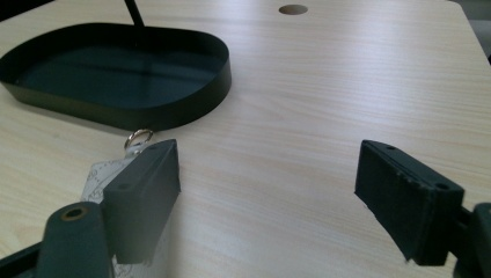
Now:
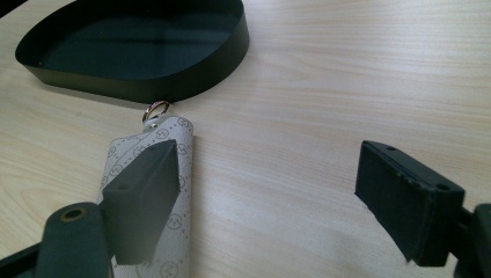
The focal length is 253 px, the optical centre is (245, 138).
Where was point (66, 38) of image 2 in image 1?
[48, 60]
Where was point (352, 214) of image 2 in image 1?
[319, 243]
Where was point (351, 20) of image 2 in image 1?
[320, 73]
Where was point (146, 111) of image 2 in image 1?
[129, 138]
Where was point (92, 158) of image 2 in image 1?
[67, 181]
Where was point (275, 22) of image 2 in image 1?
[254, 68]
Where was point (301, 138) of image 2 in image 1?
[275, 172]
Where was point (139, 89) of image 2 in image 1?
[124, 117]
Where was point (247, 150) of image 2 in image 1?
[225, 180]
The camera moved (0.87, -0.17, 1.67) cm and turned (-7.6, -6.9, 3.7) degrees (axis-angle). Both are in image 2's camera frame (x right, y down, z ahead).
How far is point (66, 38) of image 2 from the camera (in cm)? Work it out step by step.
Match in image 1: (48, 60)
Lens distortion: small
Corrected for the turn = (48, 60) rotated by (7.6, 6.9, -3.7) degrees = (80, 42)
Shift in x = 80 - 66 = 14 px
Pixels from centre = 80 - 245 = -165 px
Depth = (focal length * move right - pixels from centre * move ahead) / shift = (253 * 0.87 - (-165) * 1.67) / 14 = (220.11 - (-275.55)) / 14 = 495.66 / 14 = 35.4 cm
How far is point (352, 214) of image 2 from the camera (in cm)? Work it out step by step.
Match in image 1: (319, 243)
Lens distortion: small
Corrected for the turn = (319, 243) rotated by (7.6, 6.9, -3.7) degrees = (355, 203)
Shift in y = 203 - 214 = -11 px
Pixels from centre = 203 - 138 = 65 px
Depth = (focal length * move down - pixels from centre * move ahead) / shift = (253 * (-0.17) - 65 * 1.67) / (-11) = (-43.01 - 108.55) / (-11) = -151.56 / (-11) = 13.8 cm
